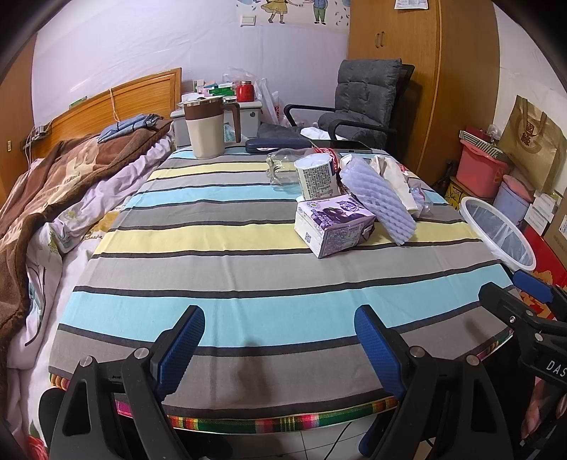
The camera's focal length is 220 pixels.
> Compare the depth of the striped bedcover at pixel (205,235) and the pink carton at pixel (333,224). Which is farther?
the striped bedcover
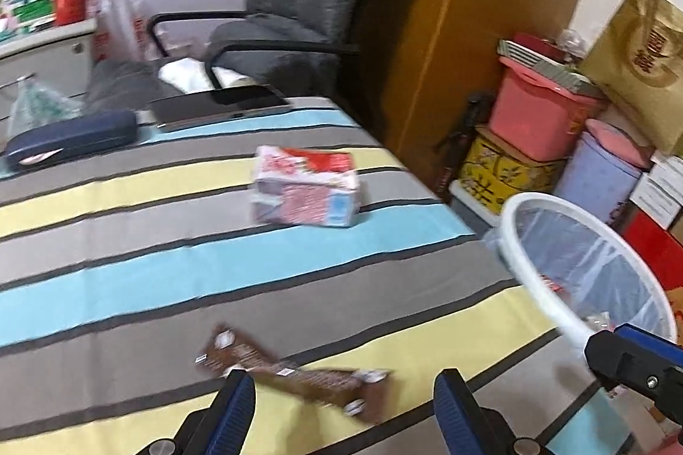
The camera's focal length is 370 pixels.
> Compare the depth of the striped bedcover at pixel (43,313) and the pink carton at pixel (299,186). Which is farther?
the pink carton
